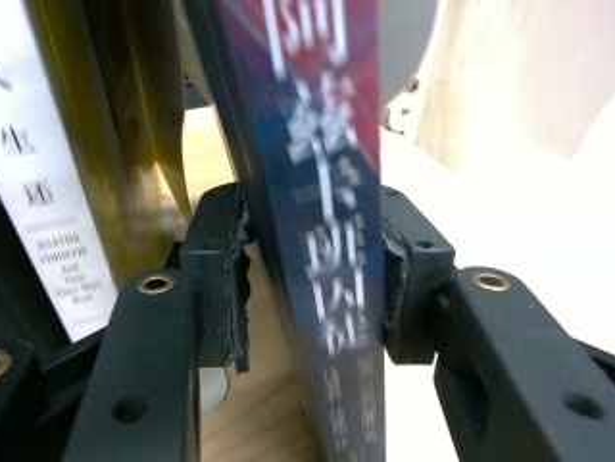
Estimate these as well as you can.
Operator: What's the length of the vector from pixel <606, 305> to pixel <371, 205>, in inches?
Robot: Approximately 7.2in.
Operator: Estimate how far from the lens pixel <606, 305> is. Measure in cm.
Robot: 19.8cm from the camera.
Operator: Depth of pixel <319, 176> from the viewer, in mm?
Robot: 61mm.
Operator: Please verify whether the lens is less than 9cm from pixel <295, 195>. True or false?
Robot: True.
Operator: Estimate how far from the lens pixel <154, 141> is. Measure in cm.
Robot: Depth: 21.3cm.
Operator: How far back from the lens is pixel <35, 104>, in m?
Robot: Approximately 0.065m.
